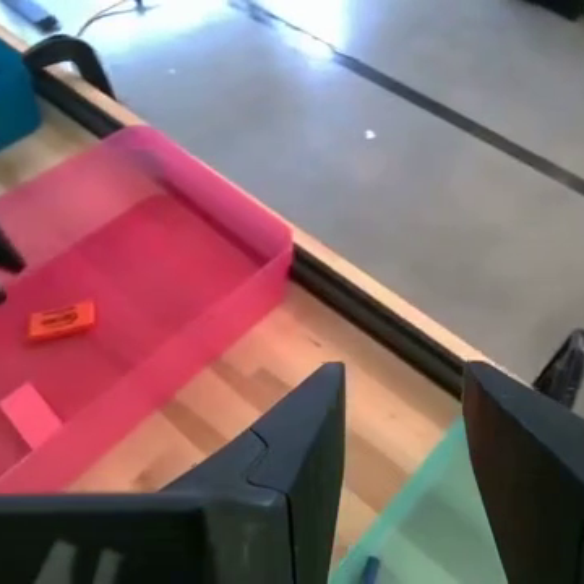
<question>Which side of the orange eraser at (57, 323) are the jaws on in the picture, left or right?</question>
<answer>Right.</answer>
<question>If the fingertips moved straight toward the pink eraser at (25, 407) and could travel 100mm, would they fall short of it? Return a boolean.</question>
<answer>True</answer>
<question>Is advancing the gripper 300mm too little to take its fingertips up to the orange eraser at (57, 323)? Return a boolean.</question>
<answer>False</answer>
